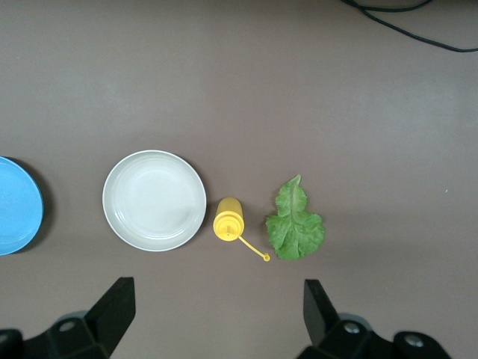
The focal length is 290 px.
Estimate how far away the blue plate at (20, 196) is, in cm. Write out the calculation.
Actual size ≈ 15.6 cm
Edges: (21, 167), (21, 247)
Size in the image = 247 - 167 = 80 px
Depth = focal length * actual size / size in the image = 290 * 15.6 / 80 = 56.5 cm
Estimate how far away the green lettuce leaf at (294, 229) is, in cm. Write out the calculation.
Actual size ≈ 13.8 cm
Edges: (278, 195), (307, 254)
Size in the image = sqrt((307 - 278)^2 + (254 - 195)^2) = 66 px
Depth = focal length * actual size / size in the image = 290 * 13.8 / 66 = 60.6 cm
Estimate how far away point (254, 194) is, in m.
0.583
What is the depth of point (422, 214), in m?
0.596
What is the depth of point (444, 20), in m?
0.549
